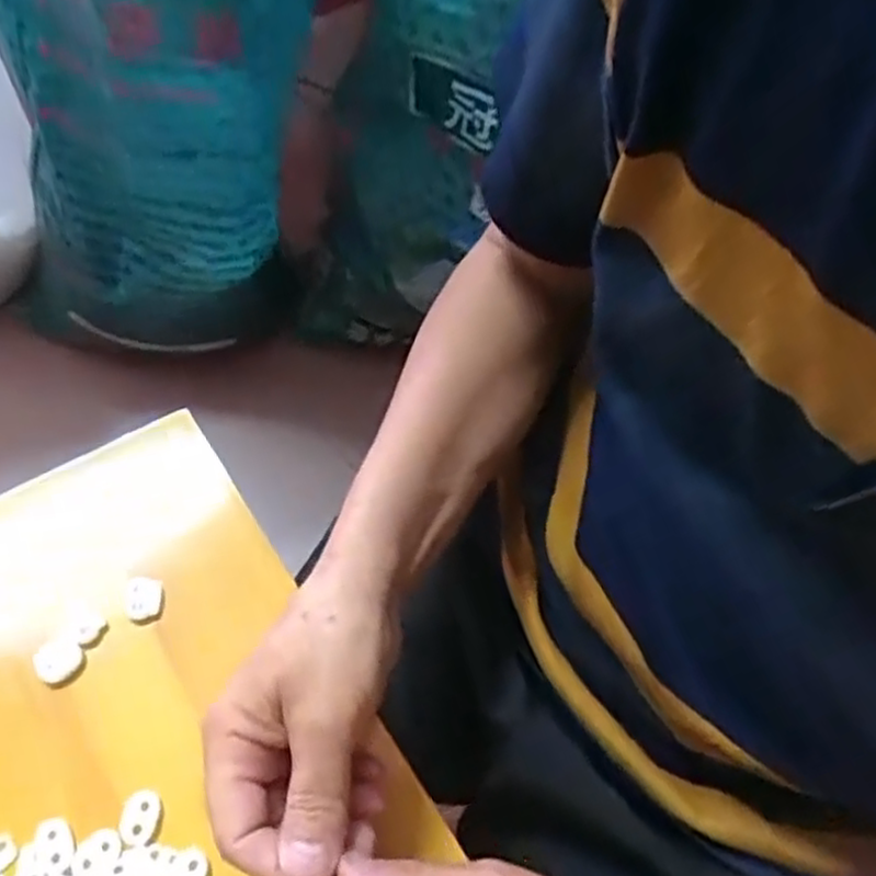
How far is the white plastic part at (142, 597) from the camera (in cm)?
40.5
